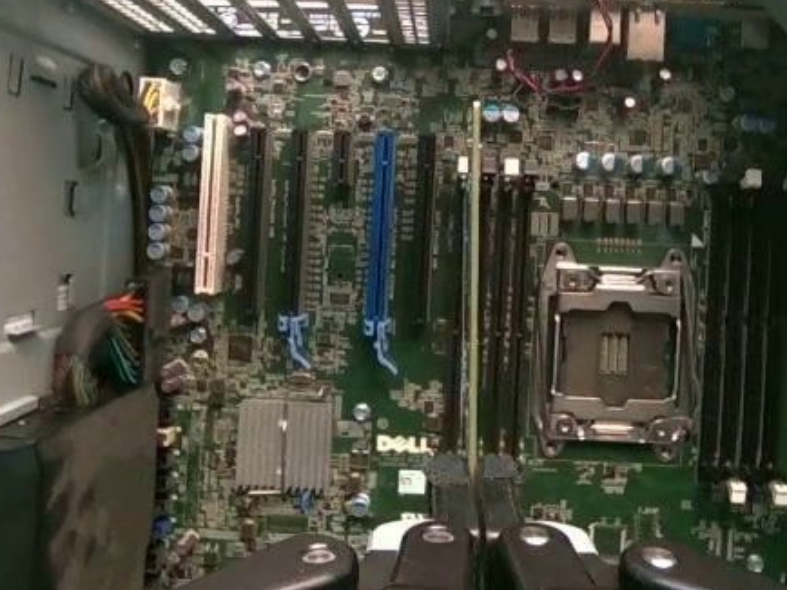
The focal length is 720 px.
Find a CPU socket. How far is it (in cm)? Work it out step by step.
Pixel: (613, 365)
Endpoints: (611, 441), (620, 267)
Apparent span = sqrt((620 - 611)**2 + (441 - 267)**2) = 174 px
Physical span ~ 8.4 cm
Distance = focal length * physical span / apparent span = 720 * 8.4 / 174 = 34.8 cm
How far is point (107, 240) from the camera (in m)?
0.328
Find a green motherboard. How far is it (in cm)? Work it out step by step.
Pixel: (320, 376)
Endpoints: (172, 302), (783, 297)
Apparent span = sqrt((783 - 172)**2 + (302 - 297)**2) = 611 px
Physical span ~ 29.8 cm
Distance = focal length * physical span / apparent span = 720 * 29.8 / 611 = 35.1 cm
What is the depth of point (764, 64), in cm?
35.2
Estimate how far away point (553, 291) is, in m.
0.347
